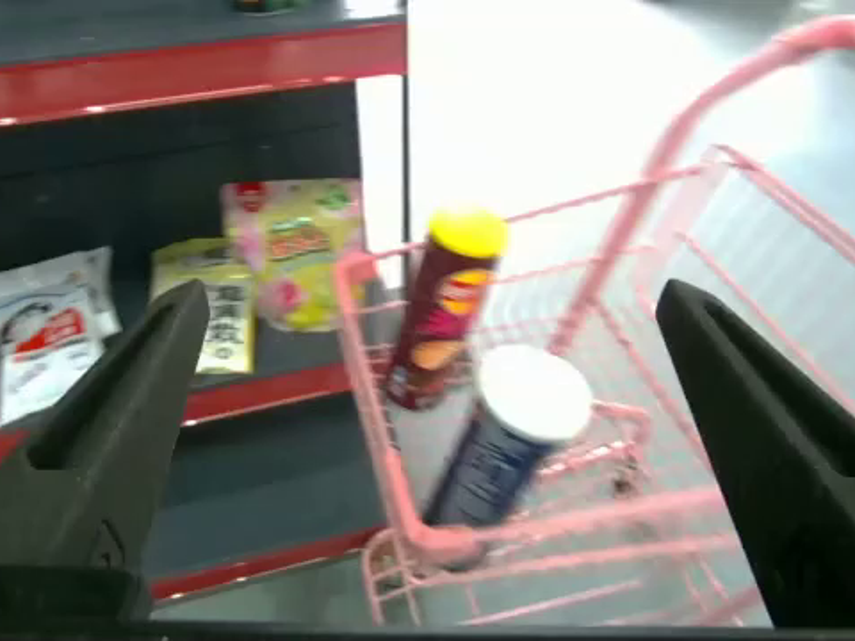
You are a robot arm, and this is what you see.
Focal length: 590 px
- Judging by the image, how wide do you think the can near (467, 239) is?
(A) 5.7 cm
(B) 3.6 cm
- (A)
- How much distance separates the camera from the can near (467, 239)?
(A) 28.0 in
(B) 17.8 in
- (B)
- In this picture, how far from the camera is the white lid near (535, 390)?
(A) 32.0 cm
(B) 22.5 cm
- (A)
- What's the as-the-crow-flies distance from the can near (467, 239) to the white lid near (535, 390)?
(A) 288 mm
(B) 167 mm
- (B)
